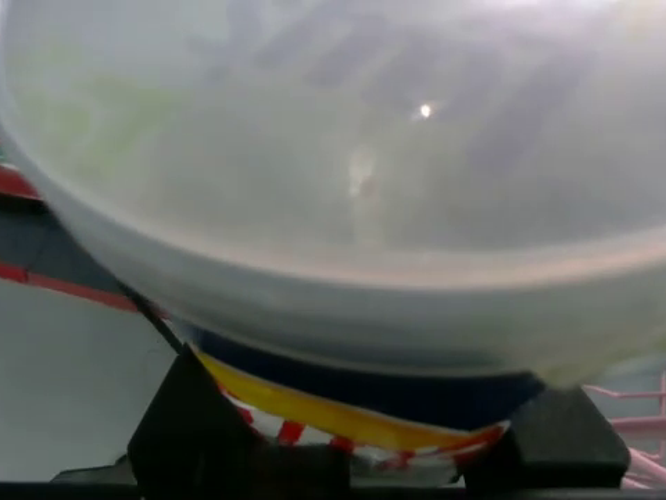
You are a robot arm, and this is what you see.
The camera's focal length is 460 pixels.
Q: What depth does the camera see the point at (11, 450) at?
A. 97 cm B. 153 cm
A: A. 97 cm
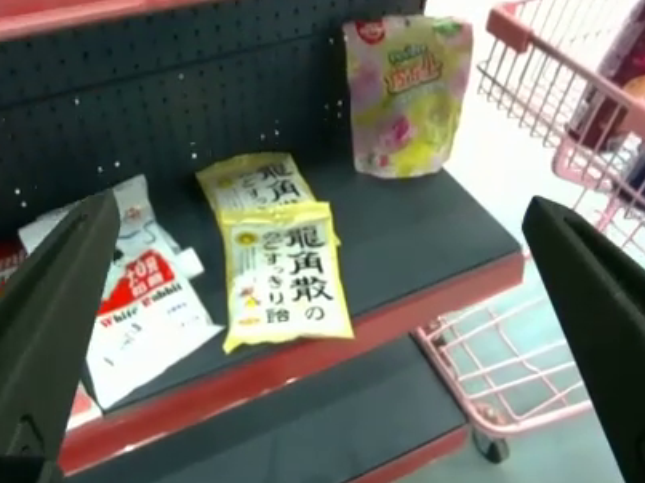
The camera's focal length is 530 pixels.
Q: What depth does the camera see the point at (415, 451) at?
A. 88 cm B. 43 cm
A: A. 88 cm
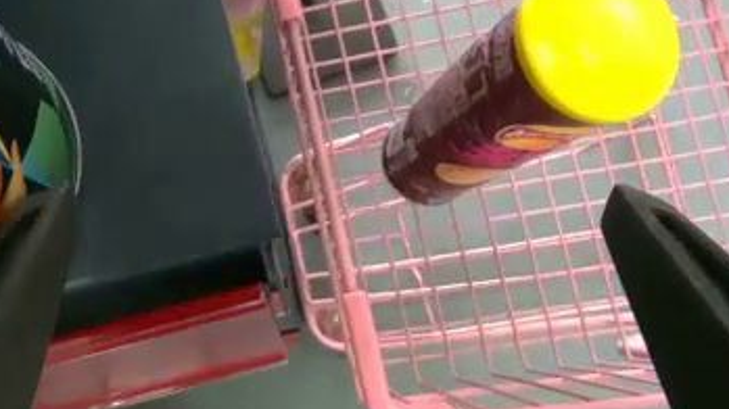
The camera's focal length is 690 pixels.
Q: What depth does the camera see the point at (704, 343) at?
A. 1 cm B. 10 cm C. 4 cm D. 2 cm
A: B. 10 cm
